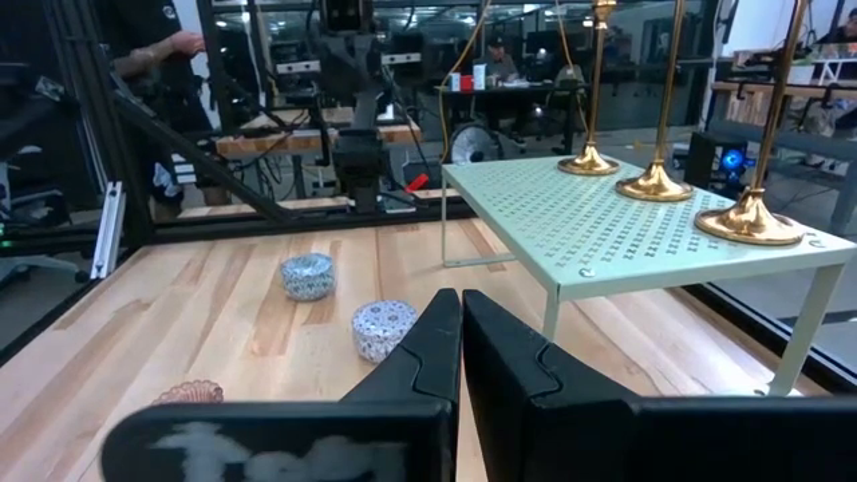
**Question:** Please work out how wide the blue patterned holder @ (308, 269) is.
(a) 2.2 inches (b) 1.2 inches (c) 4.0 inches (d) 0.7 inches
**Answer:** (a)

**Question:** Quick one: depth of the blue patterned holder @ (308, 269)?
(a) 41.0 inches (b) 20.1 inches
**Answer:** (b)

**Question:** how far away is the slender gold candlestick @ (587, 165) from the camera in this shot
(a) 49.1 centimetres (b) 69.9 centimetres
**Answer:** (a)

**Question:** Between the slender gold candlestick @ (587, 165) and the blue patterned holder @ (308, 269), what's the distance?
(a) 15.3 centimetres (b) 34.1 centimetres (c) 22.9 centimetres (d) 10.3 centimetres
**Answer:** (b)

